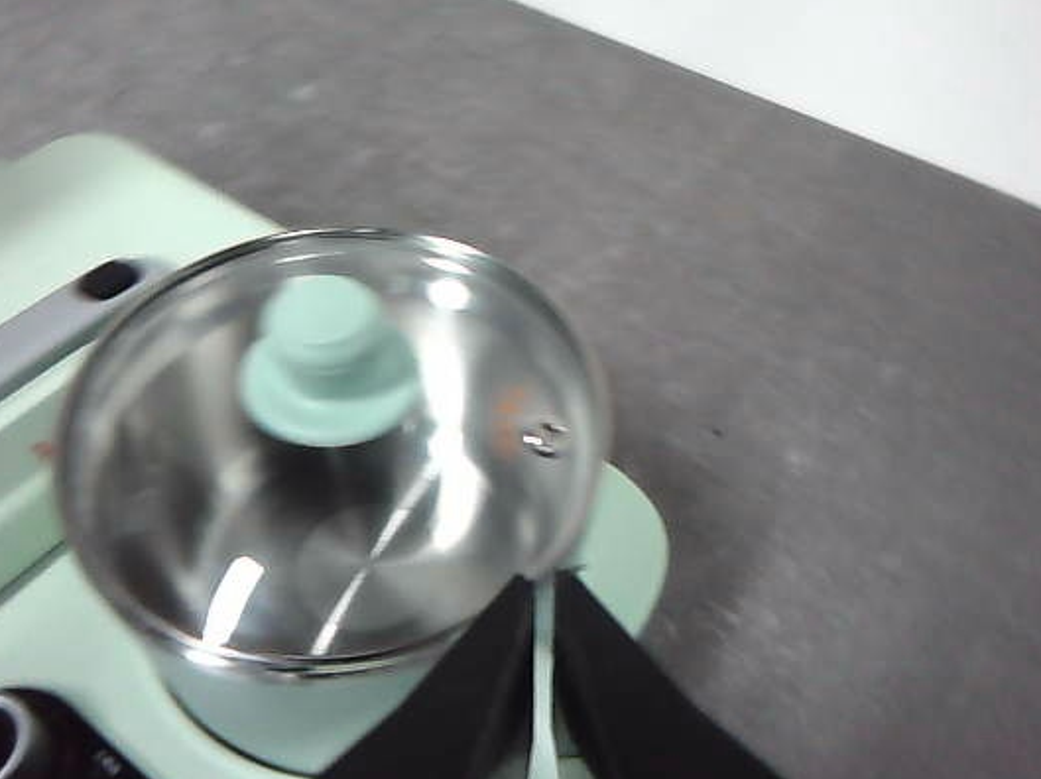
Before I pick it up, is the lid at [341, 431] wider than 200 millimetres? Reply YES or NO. NO
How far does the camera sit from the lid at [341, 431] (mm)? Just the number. 236
